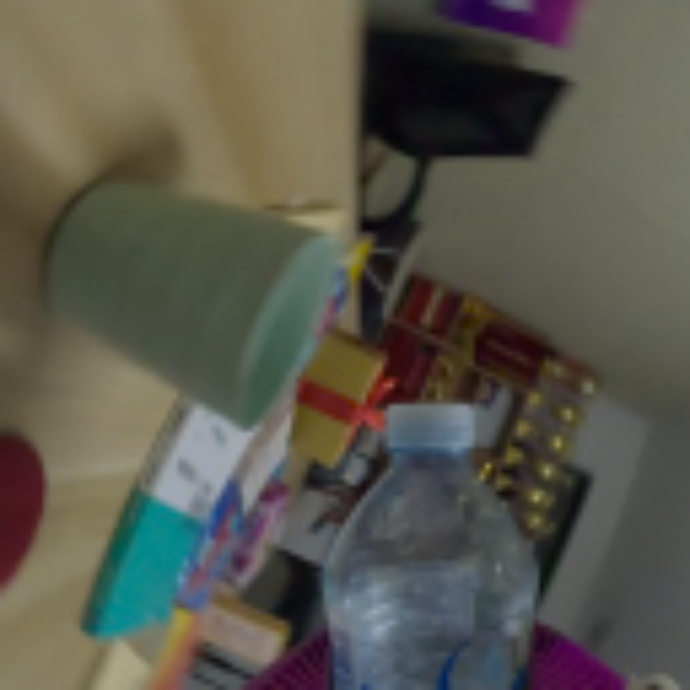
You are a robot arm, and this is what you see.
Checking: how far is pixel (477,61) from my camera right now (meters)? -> roughly 1.17 metres
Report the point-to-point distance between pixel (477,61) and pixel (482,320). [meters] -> roughly 2.33 metres
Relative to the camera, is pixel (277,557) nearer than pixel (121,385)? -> no
